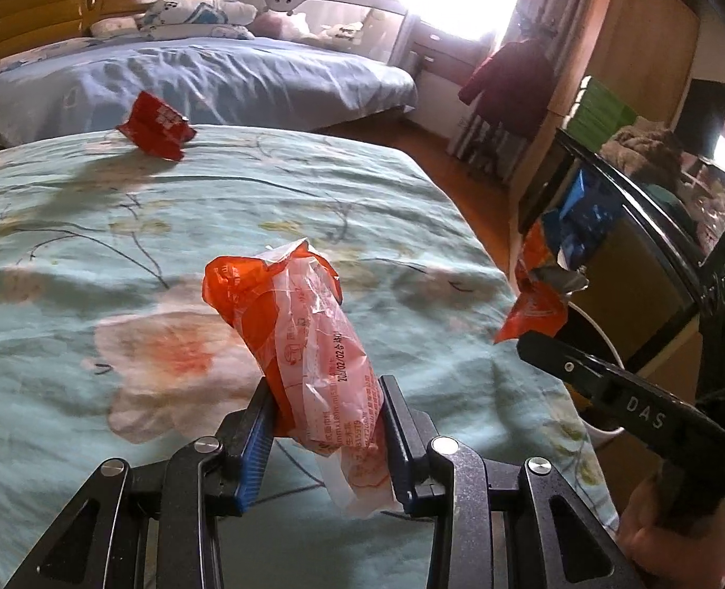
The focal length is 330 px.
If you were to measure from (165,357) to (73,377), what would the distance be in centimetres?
5.1

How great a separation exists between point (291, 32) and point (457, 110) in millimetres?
1382

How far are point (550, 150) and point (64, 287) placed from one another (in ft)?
5.92

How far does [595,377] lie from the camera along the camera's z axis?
0.12m

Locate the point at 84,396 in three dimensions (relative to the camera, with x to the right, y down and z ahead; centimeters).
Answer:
(-12.5, 4.6, 10.2)

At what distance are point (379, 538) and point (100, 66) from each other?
0.68 metres

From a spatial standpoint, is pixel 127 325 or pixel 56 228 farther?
pixel 56 228

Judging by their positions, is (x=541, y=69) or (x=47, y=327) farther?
(x=541, y=69)

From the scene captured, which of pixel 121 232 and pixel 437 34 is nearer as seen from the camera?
pixel 121 232

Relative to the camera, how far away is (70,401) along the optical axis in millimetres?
97

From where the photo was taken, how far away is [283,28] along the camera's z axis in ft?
5.25

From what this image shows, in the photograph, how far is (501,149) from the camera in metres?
2.13

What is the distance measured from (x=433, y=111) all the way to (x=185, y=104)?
2.40 meters

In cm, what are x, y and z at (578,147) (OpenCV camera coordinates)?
(83.7, -55.2, 94.4)

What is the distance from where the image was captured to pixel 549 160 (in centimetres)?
126.4

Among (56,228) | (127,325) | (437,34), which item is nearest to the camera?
(127,325)

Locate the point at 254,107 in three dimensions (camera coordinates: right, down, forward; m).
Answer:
(-0.213, -0.395, 0.574)

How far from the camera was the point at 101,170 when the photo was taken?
21.4 cm

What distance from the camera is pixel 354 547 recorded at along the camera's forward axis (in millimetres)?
102

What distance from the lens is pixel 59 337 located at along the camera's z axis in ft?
0.37

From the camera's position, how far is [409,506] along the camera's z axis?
0.07 meters

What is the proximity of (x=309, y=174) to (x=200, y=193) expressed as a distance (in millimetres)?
108

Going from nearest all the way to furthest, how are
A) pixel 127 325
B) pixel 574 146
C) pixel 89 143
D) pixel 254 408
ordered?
pixel 254 408 → pixel 127 325 → pixel 89 143 → pixel 574 146
